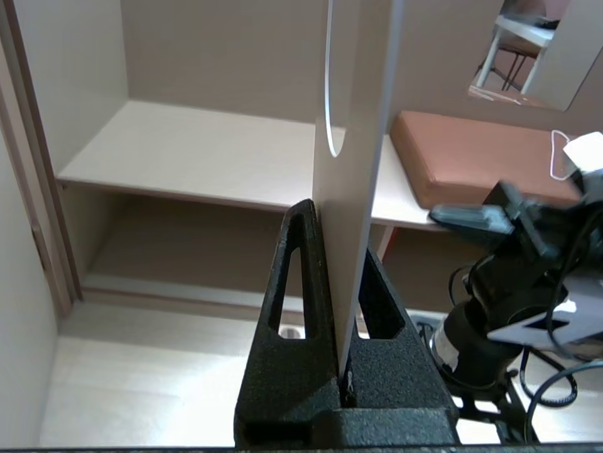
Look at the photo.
The spot at pixel <595, 225> appears at a camera distance of 36 cm.
The spot at pixel <475, 411> appears at a camera distance of 49 cm.
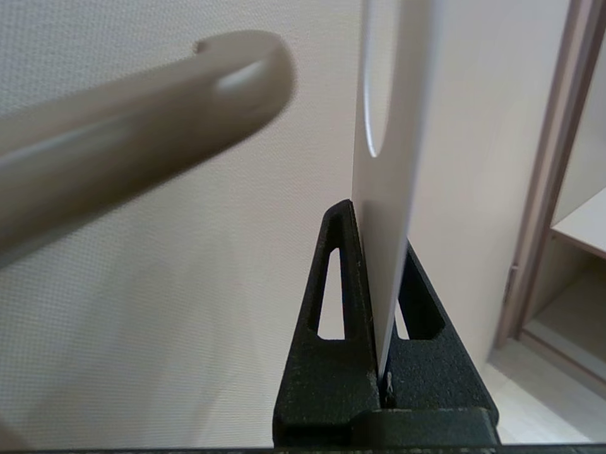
The spot at pixel <584, 159> appears at a camera distance of 81 cm.
The spot at pixel <533, 236> appears at a camera distance of 87 cm.
